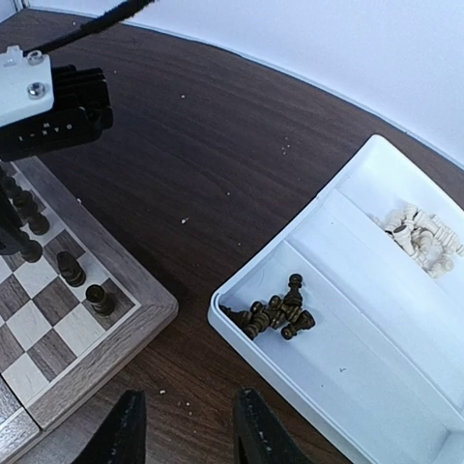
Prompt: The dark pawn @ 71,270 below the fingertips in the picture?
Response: No.

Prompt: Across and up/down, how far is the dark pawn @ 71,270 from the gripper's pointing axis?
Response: You'd move 8.2 centimeters left and 2.9 centimeters down.

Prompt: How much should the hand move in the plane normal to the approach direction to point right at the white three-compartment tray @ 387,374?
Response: It's 17.5 centimeters right and 12.1 centimeters down.

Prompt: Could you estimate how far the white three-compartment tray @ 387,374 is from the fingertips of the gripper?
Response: It measures 23.4 centimeters.

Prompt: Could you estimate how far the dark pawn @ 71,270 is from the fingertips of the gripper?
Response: It measures 15.5 centimeters.

